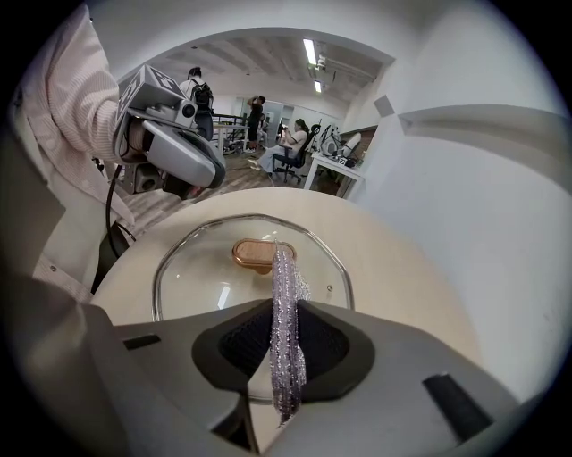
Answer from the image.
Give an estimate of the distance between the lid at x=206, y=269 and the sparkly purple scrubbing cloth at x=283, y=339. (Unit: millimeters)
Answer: 160
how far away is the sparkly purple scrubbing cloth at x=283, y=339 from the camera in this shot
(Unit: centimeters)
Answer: 8.4
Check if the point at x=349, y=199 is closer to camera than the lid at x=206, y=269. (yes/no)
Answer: no
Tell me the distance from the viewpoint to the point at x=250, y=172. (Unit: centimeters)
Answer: 253.5
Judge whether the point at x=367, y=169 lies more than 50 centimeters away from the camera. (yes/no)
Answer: yes
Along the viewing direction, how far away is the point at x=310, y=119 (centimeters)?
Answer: 429.9
